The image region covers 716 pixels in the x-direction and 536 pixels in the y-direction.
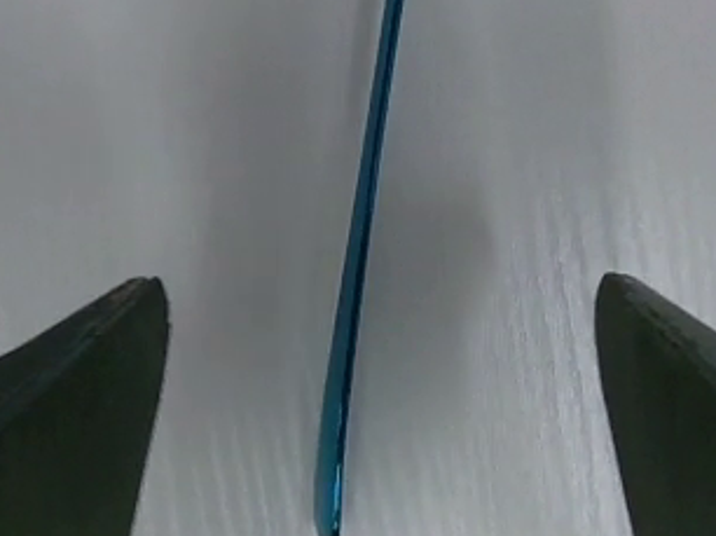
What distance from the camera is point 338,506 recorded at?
0.179 meters

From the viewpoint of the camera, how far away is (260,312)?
172mm

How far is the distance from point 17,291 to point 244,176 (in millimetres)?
46

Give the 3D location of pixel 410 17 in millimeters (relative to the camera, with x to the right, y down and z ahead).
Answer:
(10, -46, 166)

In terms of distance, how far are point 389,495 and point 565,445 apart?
0.117ft

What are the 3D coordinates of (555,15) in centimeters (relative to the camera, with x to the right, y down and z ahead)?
(3.7, -4.8, 16.9)

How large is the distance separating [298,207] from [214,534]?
2.53 inches

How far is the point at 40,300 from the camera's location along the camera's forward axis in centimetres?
16.8

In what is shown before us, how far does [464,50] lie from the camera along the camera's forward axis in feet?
0.552

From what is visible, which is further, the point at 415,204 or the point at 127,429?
the point at 415,204

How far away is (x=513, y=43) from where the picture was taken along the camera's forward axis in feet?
0.554

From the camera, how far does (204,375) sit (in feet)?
0.569

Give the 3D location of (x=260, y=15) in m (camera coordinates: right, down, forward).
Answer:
(-0.018, -0.046, 0.164)

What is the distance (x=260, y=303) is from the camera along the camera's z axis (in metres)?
0.172

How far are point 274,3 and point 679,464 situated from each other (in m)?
0.104

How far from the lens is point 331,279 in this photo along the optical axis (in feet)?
0.566

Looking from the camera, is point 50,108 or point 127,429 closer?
point 127,429

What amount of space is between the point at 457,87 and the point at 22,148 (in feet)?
0.263

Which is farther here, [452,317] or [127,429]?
[452,317]

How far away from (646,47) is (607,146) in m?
0.020

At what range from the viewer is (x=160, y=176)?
16.7cm
